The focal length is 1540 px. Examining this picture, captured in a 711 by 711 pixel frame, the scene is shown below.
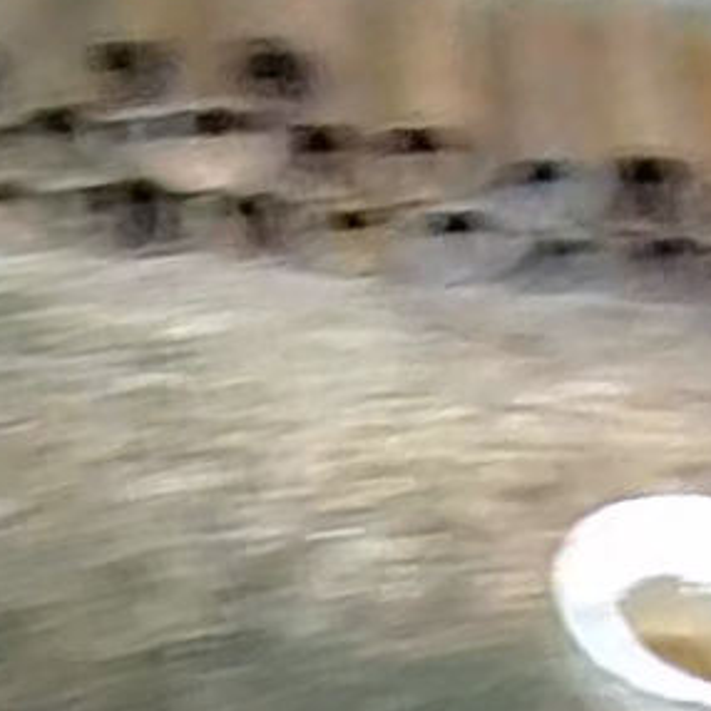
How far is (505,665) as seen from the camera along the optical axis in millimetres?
661

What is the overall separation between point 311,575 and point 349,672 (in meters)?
0.05

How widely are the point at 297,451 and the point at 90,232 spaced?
0.627ft

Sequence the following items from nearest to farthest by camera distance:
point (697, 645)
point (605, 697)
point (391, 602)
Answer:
1. point (605, 697)
2. point (697, 645)
3. point (391, 602)

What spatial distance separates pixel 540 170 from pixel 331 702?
0.31m

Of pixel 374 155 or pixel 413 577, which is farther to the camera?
pixel 374 155

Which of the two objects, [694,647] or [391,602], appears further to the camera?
[391,602]

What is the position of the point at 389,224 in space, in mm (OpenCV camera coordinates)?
(19, -71, 844)

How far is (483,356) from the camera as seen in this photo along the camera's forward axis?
2.682ft

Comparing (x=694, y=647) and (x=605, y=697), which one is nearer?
(x=605, y=697)

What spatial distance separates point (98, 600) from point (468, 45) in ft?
1.23

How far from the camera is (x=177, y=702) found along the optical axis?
25.63 inches

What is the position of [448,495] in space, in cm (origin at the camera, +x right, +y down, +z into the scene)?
(4.5, 6.7, 73.8)

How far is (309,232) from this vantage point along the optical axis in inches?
33.46

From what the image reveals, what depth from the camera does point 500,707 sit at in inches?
25.42

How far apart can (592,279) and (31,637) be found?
369 millimetres

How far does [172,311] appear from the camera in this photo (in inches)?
32.62

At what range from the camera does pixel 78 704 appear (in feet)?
2.13

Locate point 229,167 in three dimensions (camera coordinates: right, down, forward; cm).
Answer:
(-6.6, -10.0, 83.3)

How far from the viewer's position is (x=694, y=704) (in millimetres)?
516

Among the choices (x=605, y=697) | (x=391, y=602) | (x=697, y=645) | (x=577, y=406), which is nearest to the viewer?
(x=605, y=697)

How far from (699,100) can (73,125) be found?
1.108 ft

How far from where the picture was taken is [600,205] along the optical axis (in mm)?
825
